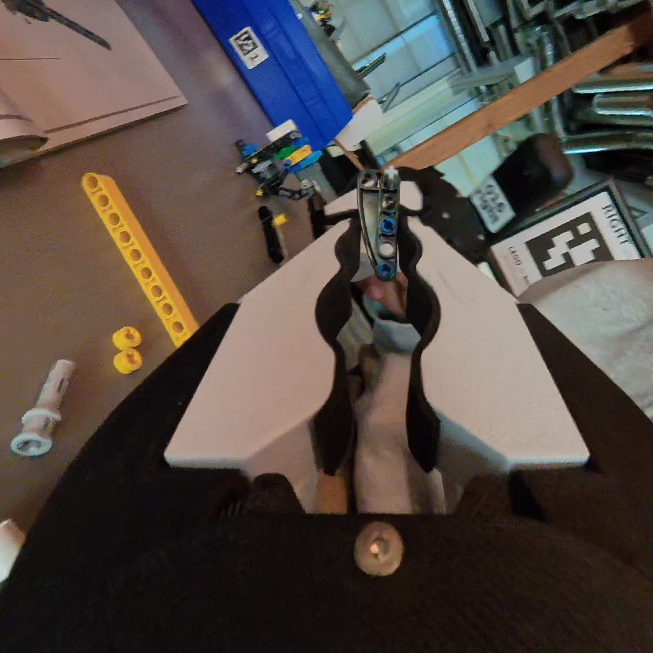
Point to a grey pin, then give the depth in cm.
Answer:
(40, 410), 11.2 cm

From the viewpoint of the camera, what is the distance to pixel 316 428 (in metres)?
0.074

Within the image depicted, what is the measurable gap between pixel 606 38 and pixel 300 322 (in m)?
3.472

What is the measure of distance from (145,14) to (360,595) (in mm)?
408

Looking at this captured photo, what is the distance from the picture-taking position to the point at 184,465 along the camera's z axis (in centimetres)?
7.1

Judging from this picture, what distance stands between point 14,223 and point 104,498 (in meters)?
0.106

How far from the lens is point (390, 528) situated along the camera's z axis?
0.185ft

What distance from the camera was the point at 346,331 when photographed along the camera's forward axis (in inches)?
15.12

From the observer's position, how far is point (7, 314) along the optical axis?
0.123m

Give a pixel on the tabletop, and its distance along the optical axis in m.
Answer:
[49,277], 0.138 m

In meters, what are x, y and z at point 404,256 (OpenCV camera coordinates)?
(0.025, -0.022, 0.123)

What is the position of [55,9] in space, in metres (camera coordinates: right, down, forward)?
(-0.128, -0.154, 0.201)

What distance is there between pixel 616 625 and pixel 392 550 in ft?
0.082

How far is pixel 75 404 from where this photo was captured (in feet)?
0.423

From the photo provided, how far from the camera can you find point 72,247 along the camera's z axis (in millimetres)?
151

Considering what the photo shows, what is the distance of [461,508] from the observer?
6.0 cm
